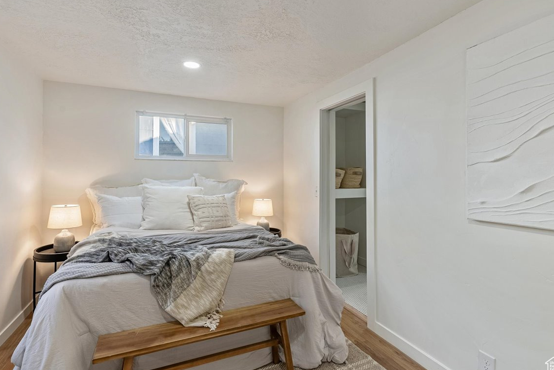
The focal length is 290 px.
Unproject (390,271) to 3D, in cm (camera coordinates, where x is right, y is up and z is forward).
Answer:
(92, -70, 235)

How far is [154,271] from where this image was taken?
1702 mm

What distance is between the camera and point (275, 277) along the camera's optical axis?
6.65 ft

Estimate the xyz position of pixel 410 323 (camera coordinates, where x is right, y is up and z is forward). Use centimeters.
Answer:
(98, -102, 216)

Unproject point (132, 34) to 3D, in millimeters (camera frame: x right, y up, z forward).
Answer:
(-1044, 1088, 2059)

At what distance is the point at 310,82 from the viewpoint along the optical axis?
10.3 ft

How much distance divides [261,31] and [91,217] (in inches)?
108

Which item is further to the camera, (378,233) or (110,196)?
(110,196)

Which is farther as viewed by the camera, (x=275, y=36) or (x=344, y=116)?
(x=344, y=116)

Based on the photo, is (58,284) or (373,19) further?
(373,19)

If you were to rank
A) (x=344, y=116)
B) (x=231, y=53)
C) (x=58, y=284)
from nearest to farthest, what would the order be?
(x=58, y=284)
(x=231, y=53)
(x=344, y=116)

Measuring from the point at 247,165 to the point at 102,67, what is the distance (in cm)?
199

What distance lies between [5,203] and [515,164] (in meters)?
3.48

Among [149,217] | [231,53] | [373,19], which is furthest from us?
[149,217]

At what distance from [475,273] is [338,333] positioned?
3.29 feet

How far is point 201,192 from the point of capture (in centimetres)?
332

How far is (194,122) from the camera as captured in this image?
3.80 meters

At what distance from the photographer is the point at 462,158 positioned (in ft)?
5.89

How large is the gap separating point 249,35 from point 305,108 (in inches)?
64.6

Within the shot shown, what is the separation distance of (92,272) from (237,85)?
2337mm

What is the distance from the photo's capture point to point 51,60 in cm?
250

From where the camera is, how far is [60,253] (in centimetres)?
262

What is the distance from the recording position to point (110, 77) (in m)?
2.95
